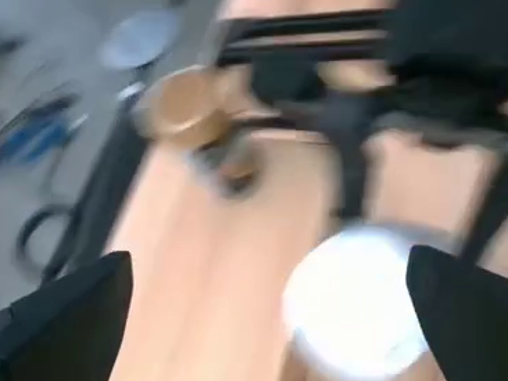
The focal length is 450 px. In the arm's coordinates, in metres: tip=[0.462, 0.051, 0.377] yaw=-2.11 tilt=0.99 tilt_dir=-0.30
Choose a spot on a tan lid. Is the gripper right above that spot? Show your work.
Tan lid: at (181, 117)
Going straight down, the gripper lands at: (311, 328)
Error right in the picture: about -0.087 m
Error up in the picture: about 0.177 m
Picture right, in the arm's axes = (cos(yaw), sin(yaw)) = (cos(-2.11), sin(-2.11)) = (-0.513, -0.858)
Picture up, in the arm's axes = (-sin(yaw), cos(yaw)) = (0.858, -0.513)
Move = error right * picture right + error up * picture up = -0.087 * (-0.513, -0.858) + 0.177 * (0.858, -0.513) = (0.196, -0.016) m
Target = tip + move = (0.462, 0.051) + (0.196, -0.016) = (0.658, 0.035) m
Distance to move = sqrt(0.196^2 + (-0.016)^2) = 0.197 m
Lined up (within 0.02 m)? 0.197 >= 0.02, so no
